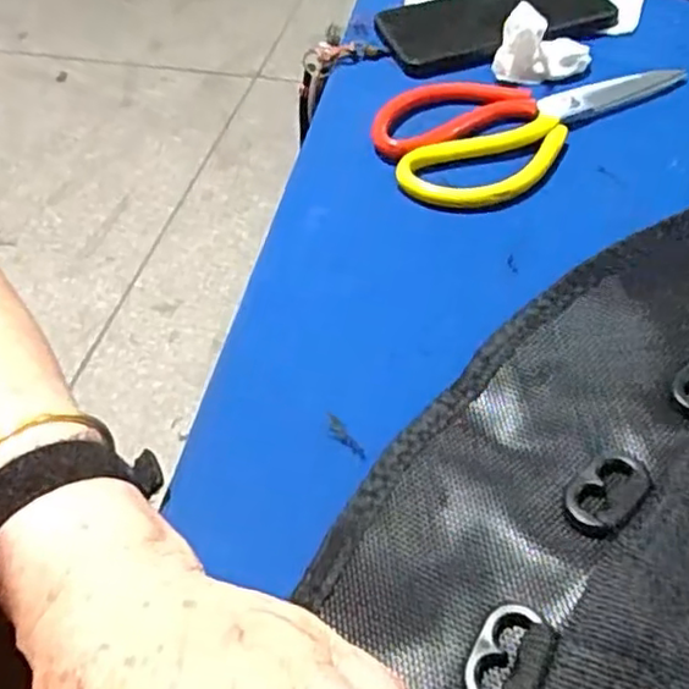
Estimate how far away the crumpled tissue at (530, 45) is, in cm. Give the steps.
Endpoints: (492, 60), (591, 60)
Real size: about 6.5 cm
Apparent size = 591 - 492 = 99 px
Focal length: about 760 px
Depth = focal length * real size / apparent size = 760 * 6.5 / 99 = 49.9 cm
